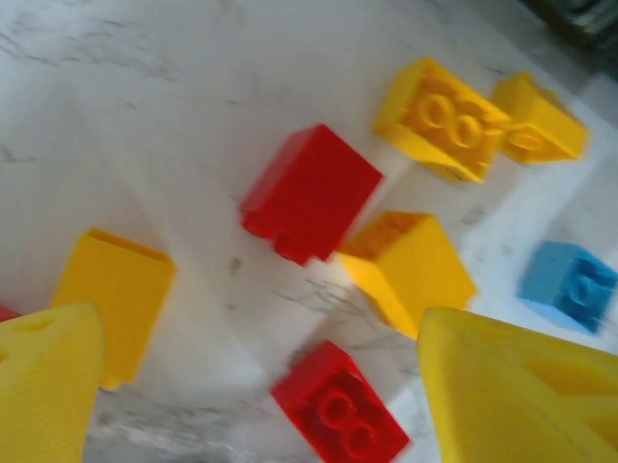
Question: Look at the small blue brick at 570,284: is the studded yellow brick at 444,126 to its left or its right in the photo?
A: left B: right
Answer: A

Question: Does the red brick at 309,193 lie within 0.03 m of the gripper's aim line?
A: Yes B: No
Answer: A

Question: The small blue brick at 570,284 remains still. In the picture, must the red brick at 309,193 travel down or up to get to it?
A: up B: down
Answer: B

